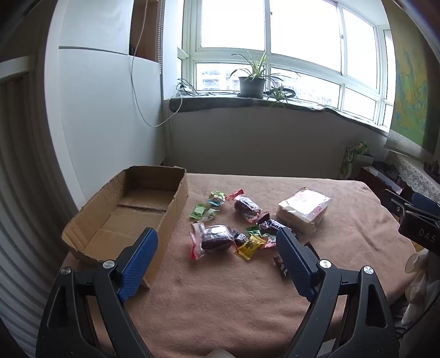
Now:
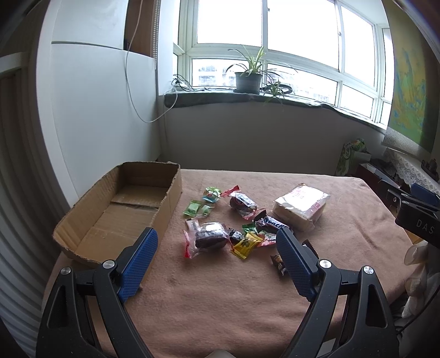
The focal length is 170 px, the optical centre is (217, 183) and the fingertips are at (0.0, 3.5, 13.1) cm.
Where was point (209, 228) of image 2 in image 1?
[214, 231]
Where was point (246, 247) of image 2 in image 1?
[250, 248]
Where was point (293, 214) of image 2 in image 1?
[295, 217]
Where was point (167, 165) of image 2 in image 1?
[173, 170]
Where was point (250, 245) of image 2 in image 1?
[254, 247]
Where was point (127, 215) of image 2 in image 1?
[134, 217]
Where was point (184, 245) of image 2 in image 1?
[191, 247]
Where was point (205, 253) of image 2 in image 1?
[210, 254]
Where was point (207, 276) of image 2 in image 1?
[212, 276]
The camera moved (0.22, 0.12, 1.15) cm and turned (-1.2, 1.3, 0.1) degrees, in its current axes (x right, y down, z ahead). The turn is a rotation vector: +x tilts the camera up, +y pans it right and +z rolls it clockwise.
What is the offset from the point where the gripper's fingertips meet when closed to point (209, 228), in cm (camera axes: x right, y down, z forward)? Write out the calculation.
Match in image 1: (214, 231)
Lens distortion: small
Corrected for the turn = (214, 231) rotated by (1.2, -1.3, -0.1) degrees = (210, 227)
Disparity in x = 210 - 209 = 1 px, too small to triangulate
Depth ≈ 25.1 cm
Right of the camera ≈ -1.2 cm
Down from the camera ≈ 7.0 cm
Offset = (right, down, depth) - fingertips = (-1.2, 7.0, 25.1) - (0.0, 3.5, 13.1) = (-1.2, 3.5, 12.0) cm
Between the fingers? no
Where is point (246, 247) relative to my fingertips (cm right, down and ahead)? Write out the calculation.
Match in image 1: (250, 248)
Lens distortion: small
Corrected for the turn = (250, 248) rotated by (1.2, -1.3, -0.1) degrees = (246, 244)
Disparity in y = 244 - 247 = -3 px, too small to triangulate
Depth ≈ 24.3 cm
Right of the camera ≈ 4.5 cm
Down from the camera ≈ 9.8 cm
Offset = (right, down, depth) - fingertips = (4.5, 9.8, 24.3) - (0.0, 3.5, 13.1) = (4.5, 6.3, 11.2) cm
Between the fingers? no
